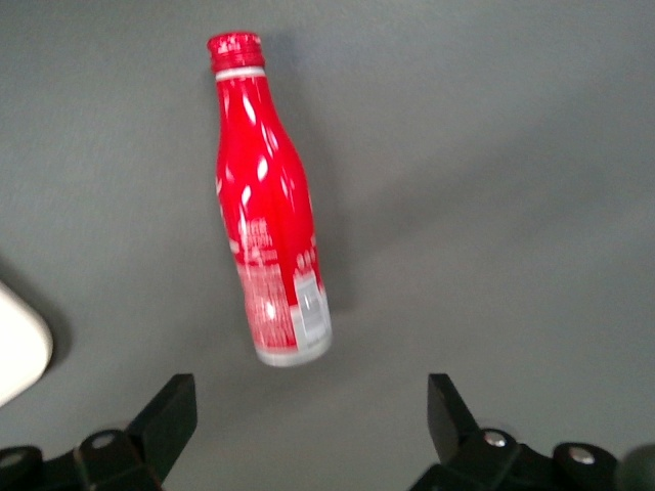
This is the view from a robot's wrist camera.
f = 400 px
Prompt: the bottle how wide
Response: 4.8 cm

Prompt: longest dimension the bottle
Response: 17.8 cm

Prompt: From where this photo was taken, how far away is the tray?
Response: 24.7 cm

